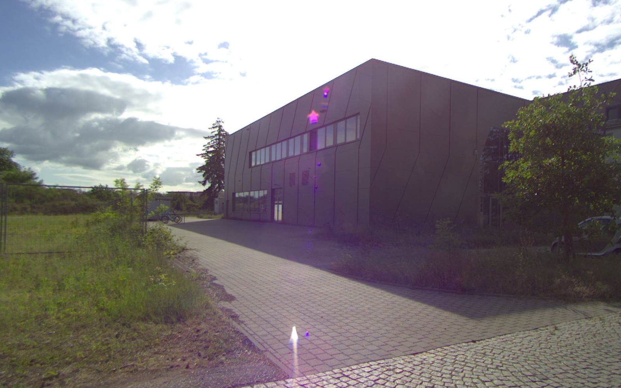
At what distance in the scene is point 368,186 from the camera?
75.2ft

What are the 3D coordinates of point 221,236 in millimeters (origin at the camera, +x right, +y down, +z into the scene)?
(-3706, 1724, 16142)

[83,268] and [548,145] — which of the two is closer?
[83,268]

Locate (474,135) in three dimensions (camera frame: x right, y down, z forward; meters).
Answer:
(11.72, -3.99, 27.60)

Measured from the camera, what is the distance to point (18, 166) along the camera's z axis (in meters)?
65.7

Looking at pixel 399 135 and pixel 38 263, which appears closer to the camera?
pixel 38 263

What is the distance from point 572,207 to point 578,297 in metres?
5.22

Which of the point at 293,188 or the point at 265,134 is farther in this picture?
the point at 265,134

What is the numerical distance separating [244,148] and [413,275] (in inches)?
1408

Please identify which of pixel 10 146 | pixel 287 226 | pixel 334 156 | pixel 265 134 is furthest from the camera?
pixel 10 146

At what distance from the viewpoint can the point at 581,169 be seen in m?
9.91

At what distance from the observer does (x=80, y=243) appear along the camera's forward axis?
10.7 metres

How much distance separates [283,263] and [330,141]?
61.3 ft

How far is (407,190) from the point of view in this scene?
24396 millimetres

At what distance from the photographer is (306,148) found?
2978cm

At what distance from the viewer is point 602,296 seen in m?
7.18

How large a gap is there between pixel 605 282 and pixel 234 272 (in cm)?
752

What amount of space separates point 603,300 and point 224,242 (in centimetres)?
1113

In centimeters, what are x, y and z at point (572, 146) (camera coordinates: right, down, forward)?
(685, -120, 1013)

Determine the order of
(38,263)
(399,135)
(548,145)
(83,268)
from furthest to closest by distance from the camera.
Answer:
(399,135) > (548,145) > (38,263) > (83,268)

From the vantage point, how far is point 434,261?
8.63m

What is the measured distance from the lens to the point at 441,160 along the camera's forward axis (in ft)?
85.4

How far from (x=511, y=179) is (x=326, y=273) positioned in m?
7.37
